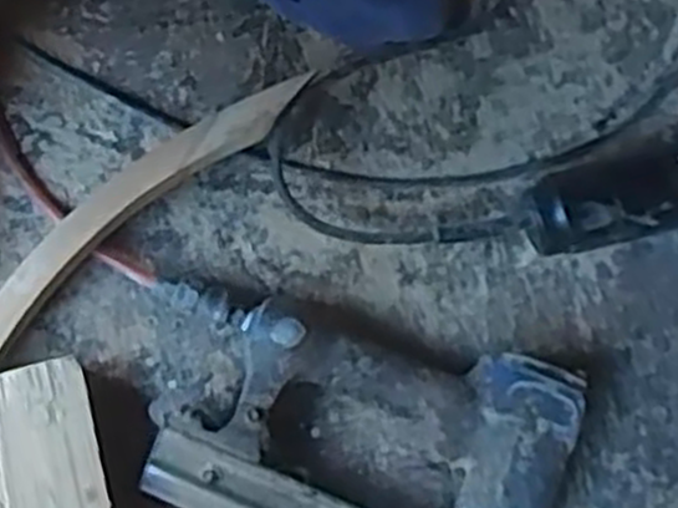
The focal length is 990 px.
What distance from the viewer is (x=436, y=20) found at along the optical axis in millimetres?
682

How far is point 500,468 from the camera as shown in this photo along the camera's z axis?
603mm

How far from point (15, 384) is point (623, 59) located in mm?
487

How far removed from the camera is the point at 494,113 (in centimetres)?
72.0

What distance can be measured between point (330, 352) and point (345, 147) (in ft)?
0.509

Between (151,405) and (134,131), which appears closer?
(151,405)

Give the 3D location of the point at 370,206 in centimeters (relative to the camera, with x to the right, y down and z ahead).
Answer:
(1.9, -3.3, 68.1)

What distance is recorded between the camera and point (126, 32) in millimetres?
675

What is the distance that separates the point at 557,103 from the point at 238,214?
0.245m

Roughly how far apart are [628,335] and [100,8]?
0.415m

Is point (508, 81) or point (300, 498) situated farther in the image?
point (508, 81)

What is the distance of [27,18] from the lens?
658 mm

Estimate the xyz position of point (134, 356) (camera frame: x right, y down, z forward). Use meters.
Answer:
(-0.128, 0.065, 0.618)

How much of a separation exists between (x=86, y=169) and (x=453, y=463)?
0.291 meters

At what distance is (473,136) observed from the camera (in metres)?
0.712

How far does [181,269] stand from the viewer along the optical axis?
0.640 m

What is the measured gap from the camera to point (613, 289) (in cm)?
70.1

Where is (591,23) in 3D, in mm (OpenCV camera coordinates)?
(182, -171, 761)

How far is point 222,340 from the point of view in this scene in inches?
24.92

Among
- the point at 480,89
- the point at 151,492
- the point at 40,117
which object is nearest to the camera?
the point at 151,492

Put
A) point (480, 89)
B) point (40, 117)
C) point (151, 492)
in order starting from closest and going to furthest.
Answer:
point (151, 492) → point (40, 117) → point (480, 89)

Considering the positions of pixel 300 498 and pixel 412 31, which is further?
pixel 412 31

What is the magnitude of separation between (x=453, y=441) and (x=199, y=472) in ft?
0.486
